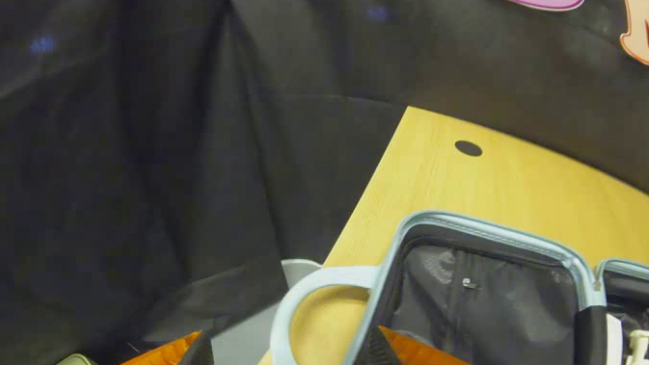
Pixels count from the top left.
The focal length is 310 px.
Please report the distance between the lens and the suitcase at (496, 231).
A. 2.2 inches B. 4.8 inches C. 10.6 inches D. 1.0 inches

C. 10.6 inches

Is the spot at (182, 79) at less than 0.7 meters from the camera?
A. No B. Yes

B. Yes

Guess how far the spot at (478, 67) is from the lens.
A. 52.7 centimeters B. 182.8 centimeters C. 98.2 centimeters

A. 52.7 centimeters

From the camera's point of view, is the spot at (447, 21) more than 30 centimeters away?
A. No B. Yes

B. Yes

